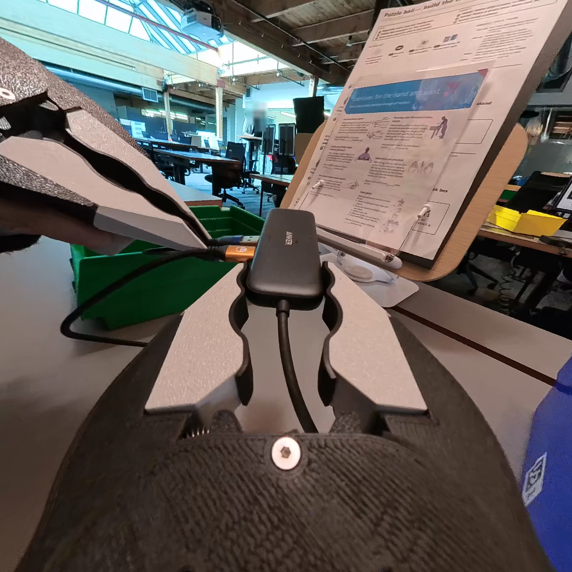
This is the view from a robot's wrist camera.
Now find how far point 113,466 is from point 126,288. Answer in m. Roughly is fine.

0.27

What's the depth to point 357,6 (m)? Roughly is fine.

4.40

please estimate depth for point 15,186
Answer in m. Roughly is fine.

0.10

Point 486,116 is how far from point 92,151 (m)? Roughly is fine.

0.45

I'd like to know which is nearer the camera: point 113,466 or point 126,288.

point 113,466

